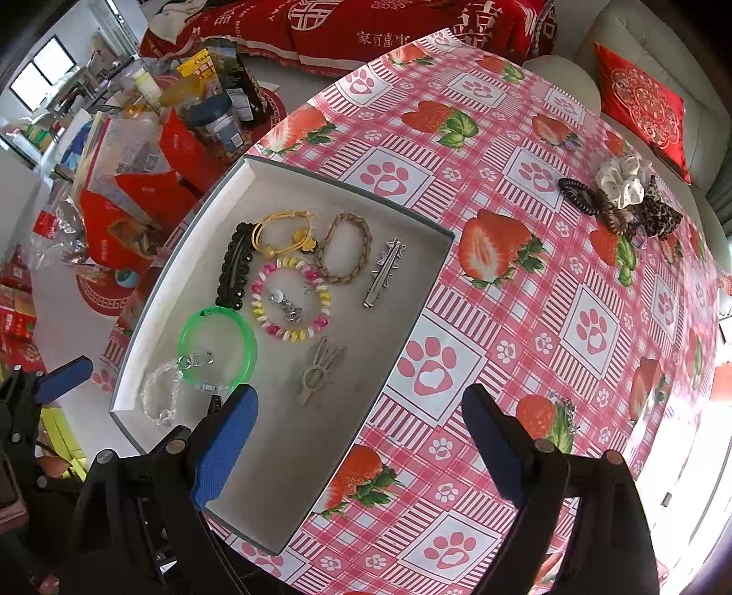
Q1. Tell me how far into the scene the point at [239, 166] sits, measured from the camera. Answer in a sentence.
A1. Its depth is about 23.1 cm.

Q2. What's the camera's distance to the point at [486, 339]? Tell me briefly.
A2. 21.5 cm from the camera.

Q3. Please report the distance between the lens and the point at [314, 213]. Answer in a sentence.
A3. The point at [314, 213] sits about 24.1 cm away.

